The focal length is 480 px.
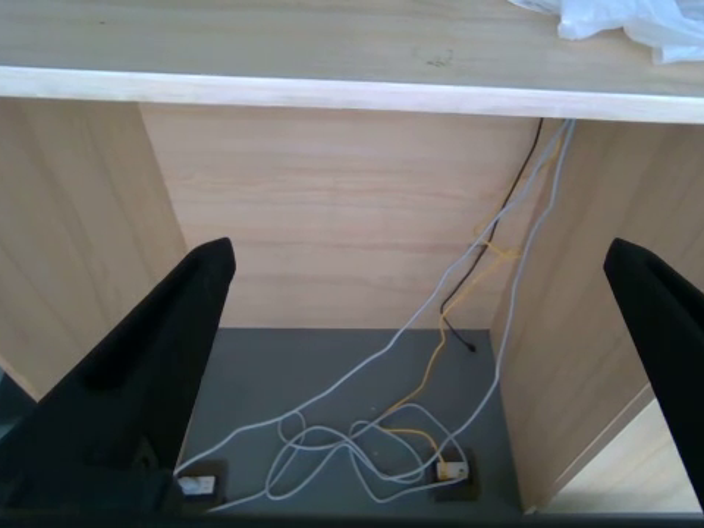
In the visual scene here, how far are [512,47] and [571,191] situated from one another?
59.1 cm

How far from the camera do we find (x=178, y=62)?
0.958ft

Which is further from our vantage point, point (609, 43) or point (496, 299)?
point (496, 299)

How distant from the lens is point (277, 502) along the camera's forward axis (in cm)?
107.0

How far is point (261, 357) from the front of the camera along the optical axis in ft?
4.229

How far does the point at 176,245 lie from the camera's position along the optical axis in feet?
3.496

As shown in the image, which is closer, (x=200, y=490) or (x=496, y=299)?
(x=200, y=490)

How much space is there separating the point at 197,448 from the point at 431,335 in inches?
25.21

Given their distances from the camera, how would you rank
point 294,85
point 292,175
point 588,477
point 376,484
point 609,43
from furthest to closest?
point 376,484 > point 292,175 > point 588,477 > point 609,43 > point 294,85

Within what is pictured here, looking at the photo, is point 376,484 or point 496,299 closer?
point 376,484

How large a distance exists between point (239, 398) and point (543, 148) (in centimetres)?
89.8

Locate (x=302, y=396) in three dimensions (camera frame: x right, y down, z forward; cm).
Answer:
(-11.8, 33.1, 121.8)

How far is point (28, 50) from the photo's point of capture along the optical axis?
0.301m

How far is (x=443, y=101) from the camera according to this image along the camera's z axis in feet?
0.910

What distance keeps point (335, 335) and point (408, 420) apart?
0.302m

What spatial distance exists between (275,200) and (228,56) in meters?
0.727

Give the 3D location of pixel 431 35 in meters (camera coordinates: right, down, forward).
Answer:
(0.056, -0.157, 0.335)

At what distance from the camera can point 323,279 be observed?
1194 mm

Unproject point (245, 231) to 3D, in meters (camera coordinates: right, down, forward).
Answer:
(-0.228, -0.071, 1.086)

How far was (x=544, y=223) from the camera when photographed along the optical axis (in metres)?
0.949

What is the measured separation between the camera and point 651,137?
0.621 metres

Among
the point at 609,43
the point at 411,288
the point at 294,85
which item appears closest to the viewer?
the point at 294,85

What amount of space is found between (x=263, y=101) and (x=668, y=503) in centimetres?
106.2
